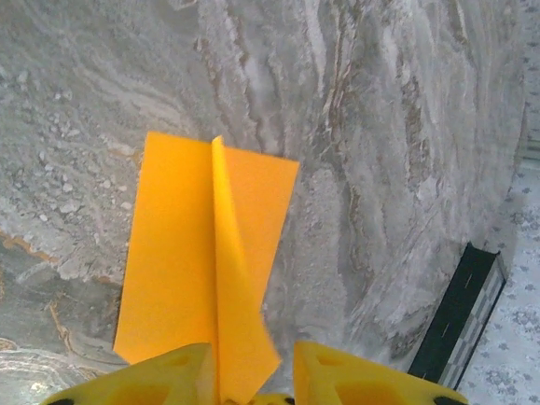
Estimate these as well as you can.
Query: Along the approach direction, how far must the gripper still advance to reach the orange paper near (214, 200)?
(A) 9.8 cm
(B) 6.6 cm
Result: A
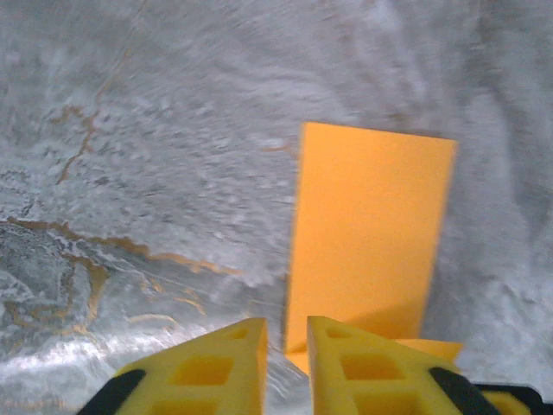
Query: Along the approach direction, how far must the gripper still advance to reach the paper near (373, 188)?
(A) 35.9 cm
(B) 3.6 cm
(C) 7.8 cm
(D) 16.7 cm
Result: C
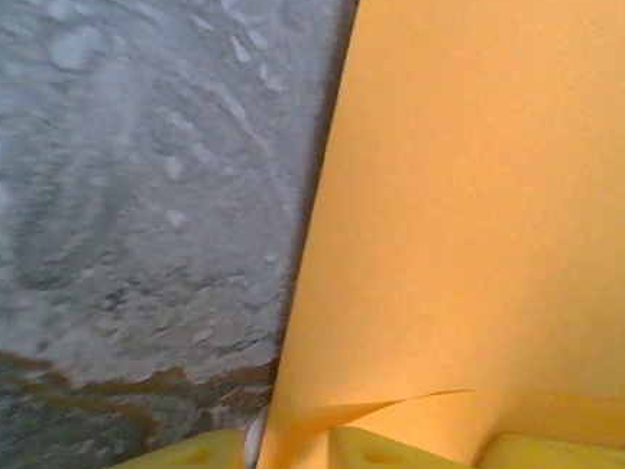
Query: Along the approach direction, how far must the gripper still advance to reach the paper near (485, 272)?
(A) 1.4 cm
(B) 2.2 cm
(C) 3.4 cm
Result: C
